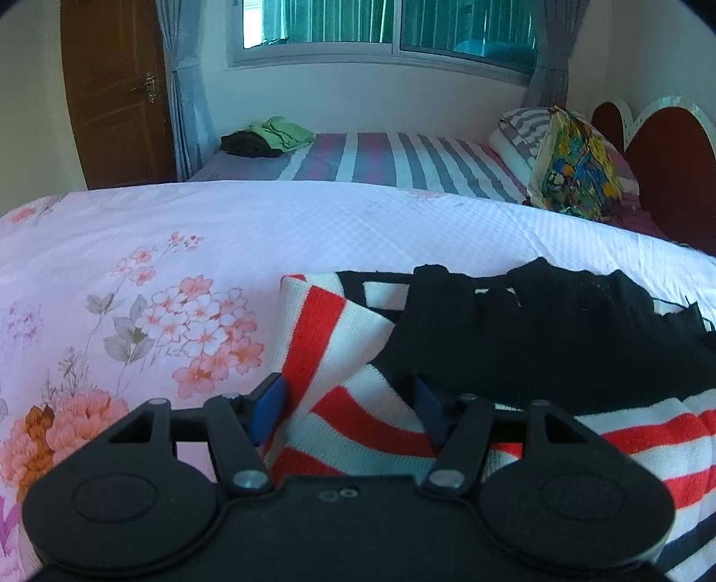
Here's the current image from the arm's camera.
the striped garment at (322, 322) camera range ... 0.16 m
the brown door at (115, 89) depth estimate ... 1.27 m
camera-to-black cloth at (536, 340) distance ... 0.18 m
nearer item, the striped sheet at (402, 157) vs the brightly patterned pillow at (573, 166) ... The brightly patterned pillow
